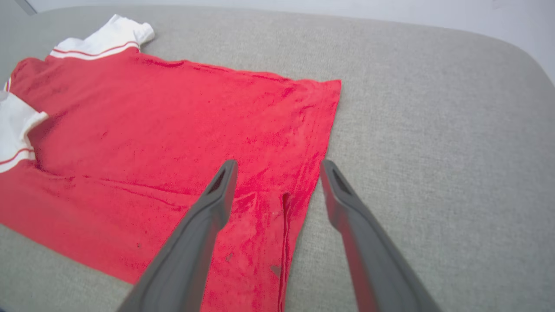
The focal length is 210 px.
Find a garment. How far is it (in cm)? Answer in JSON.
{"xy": [173, 130], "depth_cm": 22.1}
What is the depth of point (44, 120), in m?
0.25
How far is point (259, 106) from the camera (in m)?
0.23
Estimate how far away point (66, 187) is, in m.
0.20
